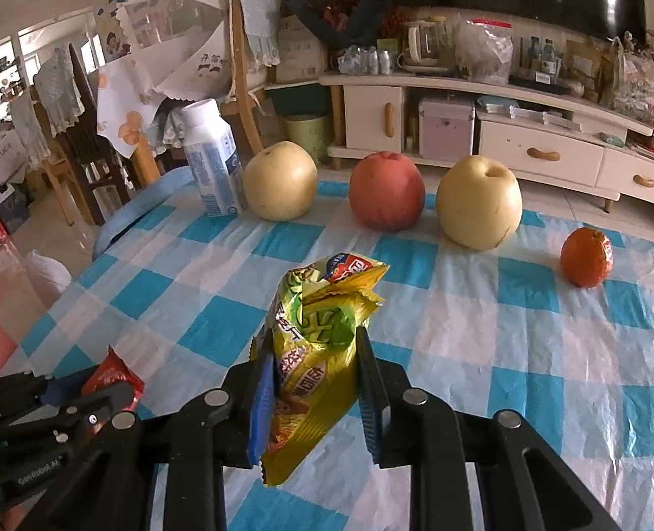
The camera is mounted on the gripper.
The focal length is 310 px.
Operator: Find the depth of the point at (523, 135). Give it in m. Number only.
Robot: 0.949
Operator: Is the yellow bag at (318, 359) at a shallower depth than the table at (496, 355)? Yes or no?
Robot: yes
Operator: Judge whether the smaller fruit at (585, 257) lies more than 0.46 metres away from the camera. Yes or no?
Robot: no
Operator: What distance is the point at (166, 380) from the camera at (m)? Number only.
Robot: 0.195
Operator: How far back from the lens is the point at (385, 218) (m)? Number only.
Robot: 0.277
